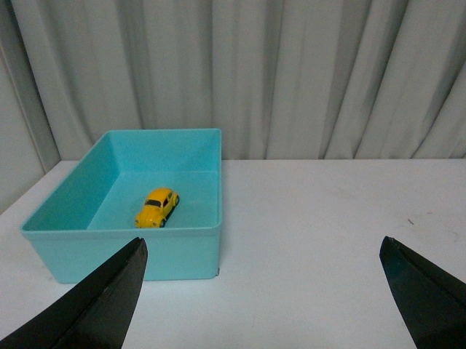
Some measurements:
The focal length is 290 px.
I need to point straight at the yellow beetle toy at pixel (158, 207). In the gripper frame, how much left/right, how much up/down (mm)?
It's 127mm left and 202mm down.
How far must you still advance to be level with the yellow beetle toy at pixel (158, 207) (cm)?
Approx. 30cm.
